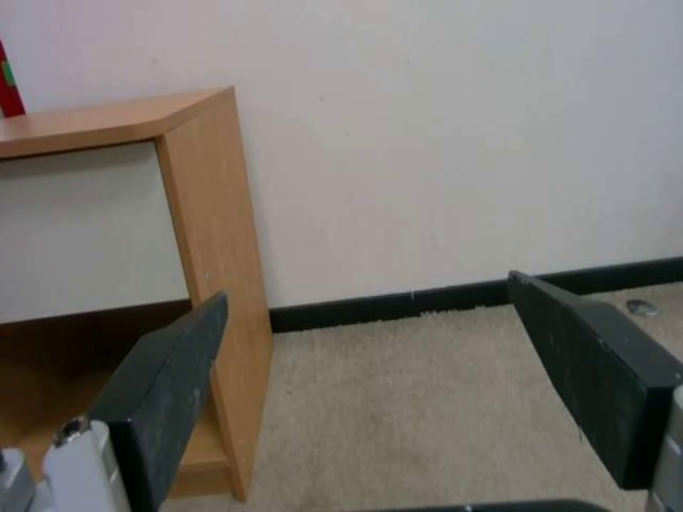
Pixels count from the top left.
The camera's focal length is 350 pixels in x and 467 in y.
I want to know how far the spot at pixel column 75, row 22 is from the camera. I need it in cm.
about 62.9 centimeters
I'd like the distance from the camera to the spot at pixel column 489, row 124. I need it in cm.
about 72.6 centimeters
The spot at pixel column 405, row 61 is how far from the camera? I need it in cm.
about 67.8 centimeters
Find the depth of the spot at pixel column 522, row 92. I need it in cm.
about 70.7 centimeters
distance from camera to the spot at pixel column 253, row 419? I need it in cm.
about 63.5 centimeters
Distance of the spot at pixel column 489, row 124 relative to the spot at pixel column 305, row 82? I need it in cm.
about 38.7 centimeters
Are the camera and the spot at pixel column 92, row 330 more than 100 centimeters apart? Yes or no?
no
